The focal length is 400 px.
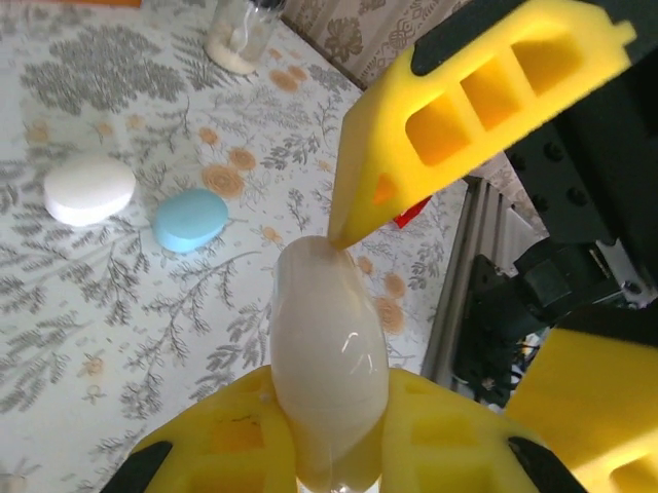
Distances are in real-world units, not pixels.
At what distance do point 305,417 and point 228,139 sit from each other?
1.250 feet

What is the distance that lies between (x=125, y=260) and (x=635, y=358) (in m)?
0.288

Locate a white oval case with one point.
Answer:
[89,190]

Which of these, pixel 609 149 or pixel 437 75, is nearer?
pixel 437 75

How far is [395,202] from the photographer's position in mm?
78

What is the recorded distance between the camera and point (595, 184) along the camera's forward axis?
118 millimetres

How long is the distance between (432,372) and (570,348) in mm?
278

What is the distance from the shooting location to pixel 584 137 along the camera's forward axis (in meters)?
0.112

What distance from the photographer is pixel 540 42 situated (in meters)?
0.074

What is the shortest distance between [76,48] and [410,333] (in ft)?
1.350

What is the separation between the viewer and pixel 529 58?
0.075 m

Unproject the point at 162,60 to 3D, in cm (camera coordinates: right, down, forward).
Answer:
(-17.8, -19.6, 41.6)

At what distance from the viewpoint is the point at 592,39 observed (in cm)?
7.0

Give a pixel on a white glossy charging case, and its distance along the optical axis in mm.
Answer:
(327, 329), 68 mm

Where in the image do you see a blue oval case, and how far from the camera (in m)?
(191, 220), 0.299 m

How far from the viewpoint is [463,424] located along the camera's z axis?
0.067m

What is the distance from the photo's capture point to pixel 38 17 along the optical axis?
356mm

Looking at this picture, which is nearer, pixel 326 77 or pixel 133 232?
pixel 133 232

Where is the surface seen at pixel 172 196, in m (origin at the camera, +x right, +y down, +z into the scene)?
(-0.133, -0.042, 0.332)
